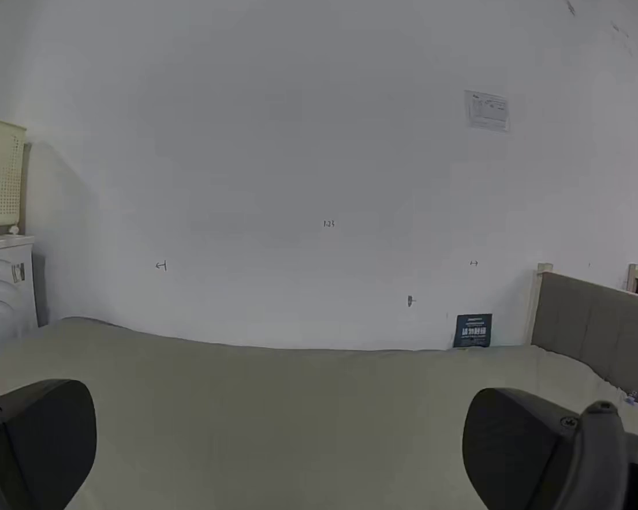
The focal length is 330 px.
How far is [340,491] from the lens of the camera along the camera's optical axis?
491 mm

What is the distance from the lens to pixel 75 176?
1.114 meters

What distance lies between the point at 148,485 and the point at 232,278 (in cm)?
83.2

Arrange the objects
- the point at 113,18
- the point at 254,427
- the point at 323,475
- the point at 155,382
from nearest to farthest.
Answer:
the point at 323,475 < the point at 254,427 < the point at 155,382 < the point at 113,18

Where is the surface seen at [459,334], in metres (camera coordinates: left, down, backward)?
(-0.590, 0.334, -1.275)

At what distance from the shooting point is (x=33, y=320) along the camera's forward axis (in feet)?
3.332

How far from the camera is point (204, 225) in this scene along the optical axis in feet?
3.837

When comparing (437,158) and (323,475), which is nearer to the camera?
(323,475)

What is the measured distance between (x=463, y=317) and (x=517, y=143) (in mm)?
773

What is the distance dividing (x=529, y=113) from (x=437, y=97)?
0.473m

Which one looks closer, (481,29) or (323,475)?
(323,475)

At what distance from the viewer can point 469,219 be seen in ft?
4.018

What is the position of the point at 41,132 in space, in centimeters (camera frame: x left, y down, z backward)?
(127.8, -55.9, -107.3)

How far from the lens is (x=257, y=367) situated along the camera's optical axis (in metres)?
0.990

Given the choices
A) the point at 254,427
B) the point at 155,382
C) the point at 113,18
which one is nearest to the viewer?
the point at 254,427

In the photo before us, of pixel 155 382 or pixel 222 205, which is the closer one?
pixel 155 382

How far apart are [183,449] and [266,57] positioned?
1.296 m

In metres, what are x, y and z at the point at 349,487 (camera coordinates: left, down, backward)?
(-0.065, 0.425, -0.504)

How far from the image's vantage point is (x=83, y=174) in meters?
1.116

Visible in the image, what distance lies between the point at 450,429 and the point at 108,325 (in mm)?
1262

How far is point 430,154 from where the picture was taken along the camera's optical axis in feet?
3.893

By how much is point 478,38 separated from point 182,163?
138.4cm

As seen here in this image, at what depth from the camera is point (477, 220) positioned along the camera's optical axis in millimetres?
1227
